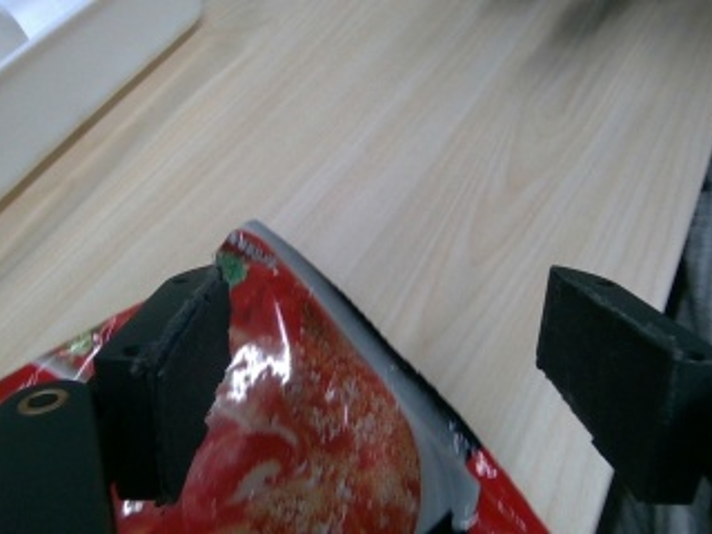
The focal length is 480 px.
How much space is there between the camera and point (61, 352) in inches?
5.22

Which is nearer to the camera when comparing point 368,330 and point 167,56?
point 368,330

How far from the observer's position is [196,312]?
0.264 ft

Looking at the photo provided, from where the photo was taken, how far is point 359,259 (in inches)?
7.54

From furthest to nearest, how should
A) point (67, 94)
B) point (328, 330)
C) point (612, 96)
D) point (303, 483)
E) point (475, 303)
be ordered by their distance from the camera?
1. point (612, 96)
2. point (67, 94)
3. point (475, 303)
4. point (328, 330)
5. point (303, 483)

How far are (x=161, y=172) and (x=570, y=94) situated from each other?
203 mm

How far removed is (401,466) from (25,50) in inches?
7.65

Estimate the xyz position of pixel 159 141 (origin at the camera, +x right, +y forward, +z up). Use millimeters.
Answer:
(-92, 223, 59)

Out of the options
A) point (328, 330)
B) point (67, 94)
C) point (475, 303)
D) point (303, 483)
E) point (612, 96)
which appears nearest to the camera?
point (303, 483)

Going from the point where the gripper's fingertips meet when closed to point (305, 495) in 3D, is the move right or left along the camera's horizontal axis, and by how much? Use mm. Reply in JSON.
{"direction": "left", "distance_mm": 18}

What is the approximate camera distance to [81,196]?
0.20 m

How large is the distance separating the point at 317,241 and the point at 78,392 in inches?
5.32

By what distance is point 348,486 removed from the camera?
11.4cm

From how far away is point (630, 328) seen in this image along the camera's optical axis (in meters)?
0.07

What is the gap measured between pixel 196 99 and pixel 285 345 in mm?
161

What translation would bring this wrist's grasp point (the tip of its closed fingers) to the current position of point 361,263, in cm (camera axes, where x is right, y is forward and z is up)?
(-0.4, 7.7, 0.9)

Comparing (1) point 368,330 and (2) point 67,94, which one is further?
(2) point 67,94

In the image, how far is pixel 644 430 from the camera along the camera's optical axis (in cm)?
7.2

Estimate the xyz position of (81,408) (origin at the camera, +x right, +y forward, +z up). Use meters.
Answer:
(-0.036, 0.062, -0.019)

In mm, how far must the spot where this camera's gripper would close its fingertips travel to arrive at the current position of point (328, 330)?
30

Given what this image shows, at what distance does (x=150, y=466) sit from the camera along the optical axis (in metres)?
0.07

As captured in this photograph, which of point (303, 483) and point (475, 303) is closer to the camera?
point (303, 483)

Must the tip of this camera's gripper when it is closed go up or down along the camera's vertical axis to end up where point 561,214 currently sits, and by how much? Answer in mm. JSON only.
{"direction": "up", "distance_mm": 30}

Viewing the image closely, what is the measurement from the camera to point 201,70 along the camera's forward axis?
0.823 feet

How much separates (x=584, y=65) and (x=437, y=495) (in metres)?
0.24

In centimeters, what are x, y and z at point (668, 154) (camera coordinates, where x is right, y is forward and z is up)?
(14.4, 22.5, 5.2)

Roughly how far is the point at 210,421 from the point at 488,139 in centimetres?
17.6
